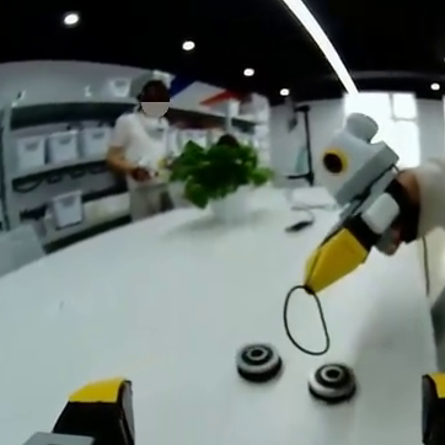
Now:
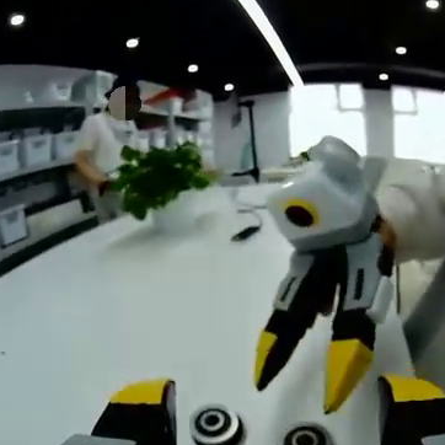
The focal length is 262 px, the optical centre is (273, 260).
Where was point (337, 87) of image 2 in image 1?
[391, 96]
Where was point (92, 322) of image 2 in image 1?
[153, 286]
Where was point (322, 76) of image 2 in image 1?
[376, 85]
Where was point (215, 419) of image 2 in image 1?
[260, 352]
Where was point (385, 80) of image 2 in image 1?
[437, 90]
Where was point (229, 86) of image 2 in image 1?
[284, 91]
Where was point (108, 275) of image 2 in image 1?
[169, 252]
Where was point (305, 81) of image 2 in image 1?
[359, 89]
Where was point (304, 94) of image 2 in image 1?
[358, 101]
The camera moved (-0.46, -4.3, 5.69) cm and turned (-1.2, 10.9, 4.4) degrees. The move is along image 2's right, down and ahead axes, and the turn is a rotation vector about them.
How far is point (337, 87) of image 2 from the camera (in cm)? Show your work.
Match in image 1: (391, 96)
Lens distortion: too large to triangulate
Depth ≈ 431.0 cm
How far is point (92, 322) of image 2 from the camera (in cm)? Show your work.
Match in image 1: (153, 286)
Lens distortion: too large to triangulate
Depth ≈ 34.3 cm
